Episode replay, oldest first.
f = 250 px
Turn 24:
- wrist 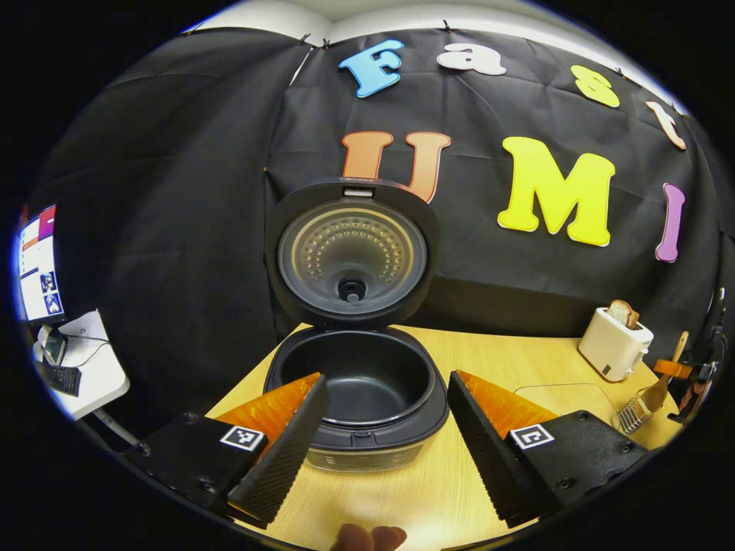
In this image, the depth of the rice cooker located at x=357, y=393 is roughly 13.7 in.
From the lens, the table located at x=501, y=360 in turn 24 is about 19.6 in away.
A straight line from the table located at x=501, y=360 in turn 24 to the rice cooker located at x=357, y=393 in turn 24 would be 14.8 in long.
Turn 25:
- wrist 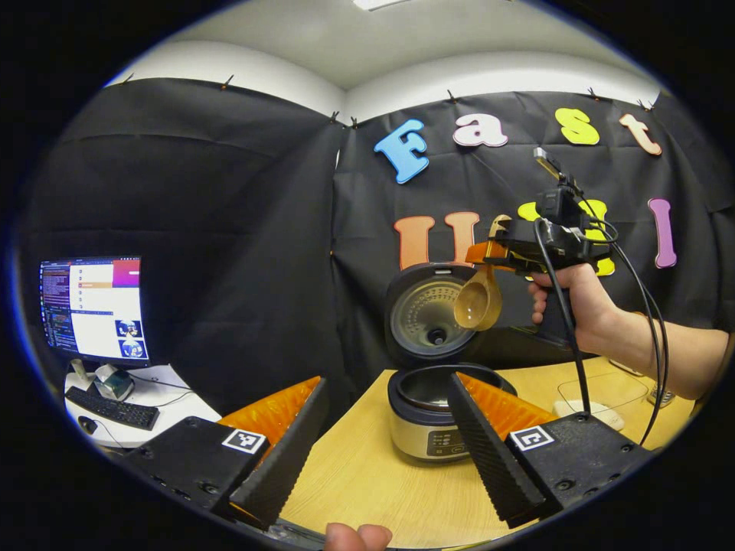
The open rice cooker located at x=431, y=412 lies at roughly 11.6 in from the camera.
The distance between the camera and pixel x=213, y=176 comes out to 25.0 in.
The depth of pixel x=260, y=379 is 28.8 in.
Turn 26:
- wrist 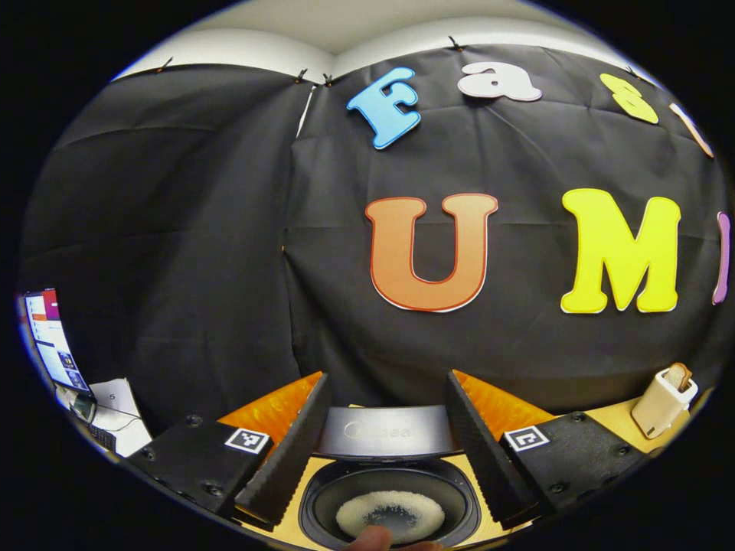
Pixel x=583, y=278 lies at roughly 13.3 in from the camera.
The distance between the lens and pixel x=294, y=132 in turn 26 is 26.9 in.
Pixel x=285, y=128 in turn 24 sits 26.2 in from the camera.
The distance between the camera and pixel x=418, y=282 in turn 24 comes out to 13.3 in.
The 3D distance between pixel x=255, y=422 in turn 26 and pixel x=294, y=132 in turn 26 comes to 35.7 in.
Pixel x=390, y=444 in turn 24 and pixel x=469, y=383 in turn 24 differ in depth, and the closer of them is pixel x=469, y=383 in turn 24.
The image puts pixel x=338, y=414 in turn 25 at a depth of 35.5 in.
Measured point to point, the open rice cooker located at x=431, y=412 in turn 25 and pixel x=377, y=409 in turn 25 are 11.5 in apart.
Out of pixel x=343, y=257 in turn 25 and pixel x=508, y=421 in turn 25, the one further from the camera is pixel x=343, y=257 in turn 25.
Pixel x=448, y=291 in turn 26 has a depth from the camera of 19.7 in.
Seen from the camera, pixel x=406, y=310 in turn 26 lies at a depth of 21.5 in.
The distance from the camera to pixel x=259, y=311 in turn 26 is 25.8 in.
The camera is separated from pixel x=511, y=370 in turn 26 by 16.6 in.
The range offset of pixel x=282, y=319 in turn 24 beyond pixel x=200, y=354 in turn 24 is 8.0 in.
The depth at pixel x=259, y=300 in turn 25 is 30.6 in.
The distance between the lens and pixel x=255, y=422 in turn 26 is 3.3 in.
